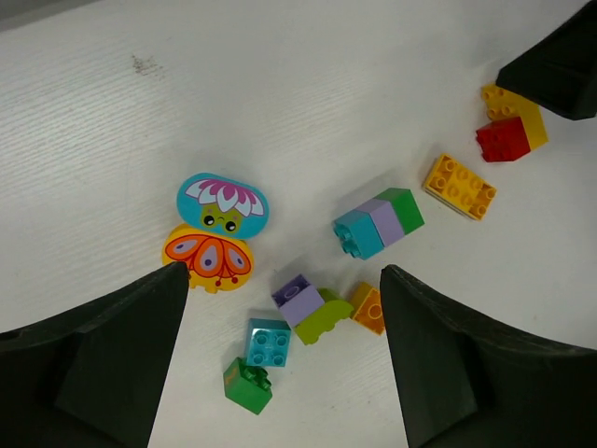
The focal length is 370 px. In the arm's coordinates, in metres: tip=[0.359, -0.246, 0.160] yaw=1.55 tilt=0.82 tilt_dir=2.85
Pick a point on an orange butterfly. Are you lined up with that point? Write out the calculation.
Orange butterfly: at (215, 257)
Spot straight below the gripper: (243, 239)
Offset right in the image ≈ -0.020 m
Offset up in the image ≈ -0.011 m
Image right, in the arm's axes = (cos(yaw), sin(yaw)) = (cos(1.55), sin(1.55)) = (0.021, 1.000)
Image up, in the arm's axes = (-sin(yaw), cos(yaw)) = (-1.000, 0.021)
Move = offset right × image right + offset up × image up = -0.020 × (0.021, 1.000) + (-0.011) × (-1.000, 0.021) = (0.011, -0.020) m
New position = tip + move = (0.359, -0.246) + (0.011, -0.020) = (0.370, -0.266) m
Length of the move = √(0.011² + (-0.020)²) = 0.023 m
Lined up (within 0.02 m)? 0.023 ≥ 0.02, so no
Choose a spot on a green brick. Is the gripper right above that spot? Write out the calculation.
Green brick: at (401, 198)
Spot straight below the gripper: (243, 239)
Offset right in the image ≈ 0.119 m
Offset up in the image ≈ 0.028 m
Image right, in the arm's axes = (cos(yaw), sin(yaw)) = (cos(1.55), sin(1.55)) = (0.021, 1.000)
Image up, in the arm's axes = (-sin(yaw), cos(yaw)) = (-1.000, 0.021)
Move = offset right × image right + offset up × image up = 0.119 × (0.021, 1.000) + 0.028 × (-1.000, 0.021) = (-0.026, 0.120) m
New position = tip + move = (0.359, -0.246) + (-0.026, 0.120) = (0.333, -0.126) m
Length of the move = √((-0.026)² + 0.120²) = 0.123 m
Lined up (within 0.02 m)? 0.123 ≥ 0.02, so no
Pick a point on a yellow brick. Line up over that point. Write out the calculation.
Yellow brick: at (505, 105)
Spot straight below the gripper: (243, 239)
Offset right in the image ≈ 0.218 m
Offset up in the image ≈ 0.107 m
Image right, in the arm's axes = (cos(yaw), sin(yaw)) = (cos(1.55), sin(1.55)) = (0.021, 1.000)
Image up, in the arm's axes = (-sin(yaw), cos(yaw)) = (-1.000, 0.021)
Move = offset right × image right + offset up × image up = 0.218 × (0.021, 1.000) + 0.107 × (-1.000, 0.021) = (-0.102, 0.220) m
New position = tip + move = (0.359, -0.246) + (-0.102, 0.220) = (0.257, -0.026) m
Length of the move = √((-0.102)² + 0.220²) = 0.242 m
Lined up to begin with (within 0.02 m)? 0.242 ≥ 0.02, so no
